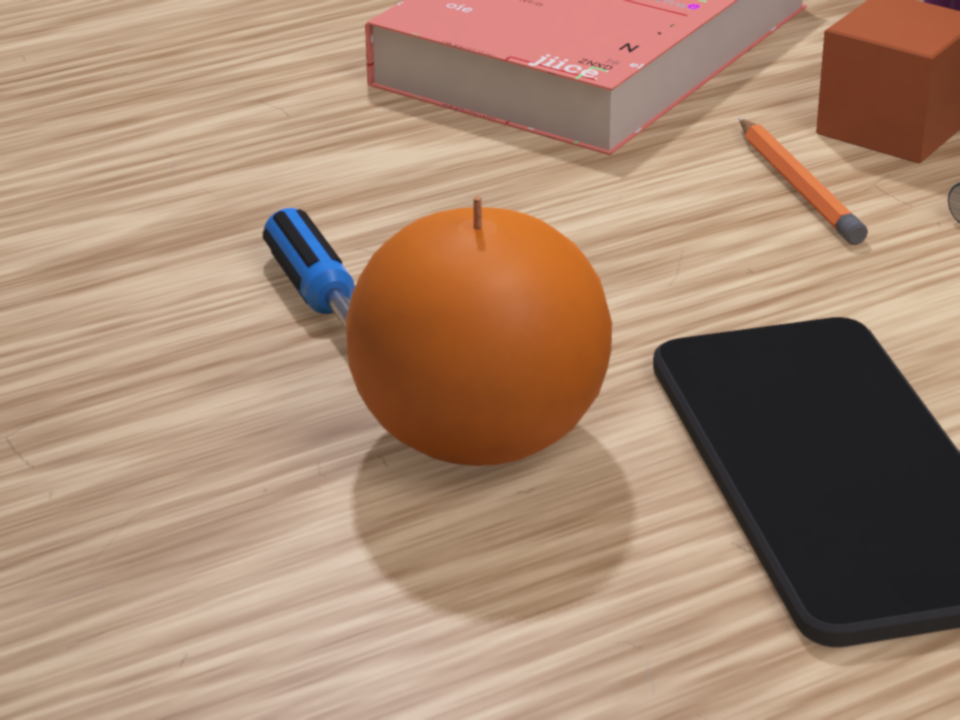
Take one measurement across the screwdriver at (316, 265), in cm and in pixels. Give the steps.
Real size ≈ 1.8 cm
Edge pixels: (292, 283), (335, 253)
Apparent size = √((335 - 292)² + (283 - 253)²) = 52 px
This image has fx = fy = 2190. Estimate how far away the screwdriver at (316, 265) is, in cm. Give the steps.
Depth = focal length × real size / apparent size = 2190 × 1.8 / 52 = 75.8 cm
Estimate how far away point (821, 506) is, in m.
0.651
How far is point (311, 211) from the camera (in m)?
0.825
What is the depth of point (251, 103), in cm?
90.3
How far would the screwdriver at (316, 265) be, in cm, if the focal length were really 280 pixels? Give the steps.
Depth = focal length × real size / apparent size = 280 × 1.8 / 52 = 9.7 cm
